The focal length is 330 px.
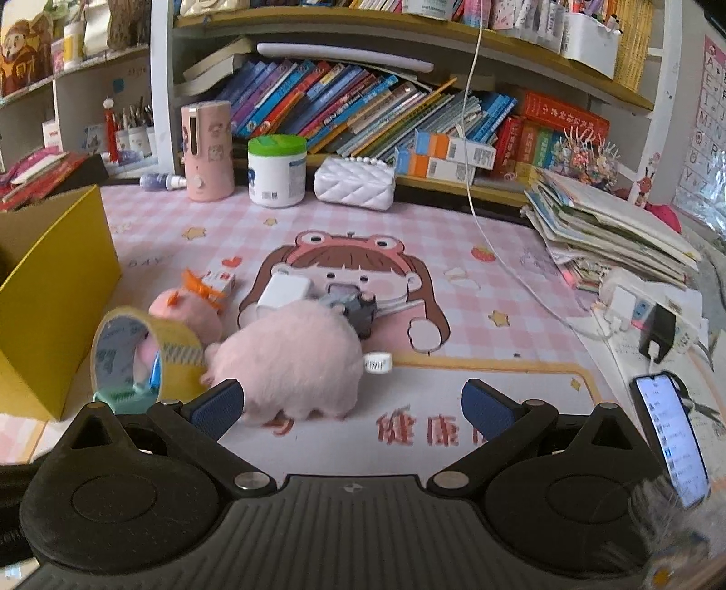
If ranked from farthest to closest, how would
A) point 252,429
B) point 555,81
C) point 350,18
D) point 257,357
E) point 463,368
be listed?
point 555,81 > point 350,18 > point 463,368 > point 252,429 > point 257,357

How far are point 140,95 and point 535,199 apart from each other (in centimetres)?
101.8

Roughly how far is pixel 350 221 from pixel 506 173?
1.186 feet

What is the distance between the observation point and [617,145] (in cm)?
50.4

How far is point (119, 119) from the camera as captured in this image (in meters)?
0.648

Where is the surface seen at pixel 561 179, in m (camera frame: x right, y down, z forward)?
(0.337, -0.195, 0.439)

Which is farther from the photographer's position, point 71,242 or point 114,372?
point 71,242

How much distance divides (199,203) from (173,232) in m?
0.099

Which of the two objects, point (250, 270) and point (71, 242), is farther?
point (250, 270)

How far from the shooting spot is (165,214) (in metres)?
0.467

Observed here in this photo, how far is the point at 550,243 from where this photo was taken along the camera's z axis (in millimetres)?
419

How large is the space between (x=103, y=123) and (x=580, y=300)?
3.679 ft

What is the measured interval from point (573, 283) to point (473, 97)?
372 mm

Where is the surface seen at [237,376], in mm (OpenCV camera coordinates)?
(-68, 45, 194)

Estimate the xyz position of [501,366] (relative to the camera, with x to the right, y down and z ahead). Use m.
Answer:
(0.140, 0.060, 0.290)

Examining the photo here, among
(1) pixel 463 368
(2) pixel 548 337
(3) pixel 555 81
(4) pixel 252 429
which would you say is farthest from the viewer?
(3) pixel 555 81

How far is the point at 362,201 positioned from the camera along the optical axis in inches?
19.60

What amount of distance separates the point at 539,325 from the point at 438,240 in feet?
0.623

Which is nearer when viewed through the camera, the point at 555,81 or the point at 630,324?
the point at 630,324

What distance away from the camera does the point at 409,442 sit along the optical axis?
22.6 centimetres

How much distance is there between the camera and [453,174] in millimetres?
551

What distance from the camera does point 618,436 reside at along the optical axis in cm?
6.2

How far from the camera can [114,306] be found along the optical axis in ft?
0.987
